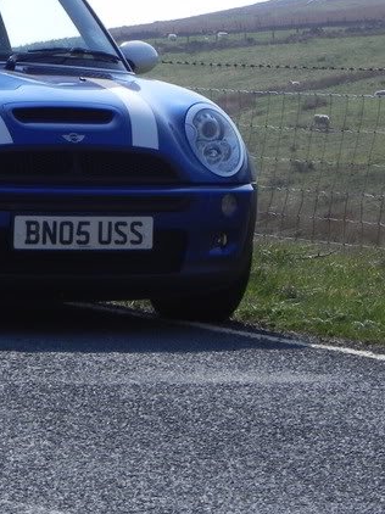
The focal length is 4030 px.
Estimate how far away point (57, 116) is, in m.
13.91
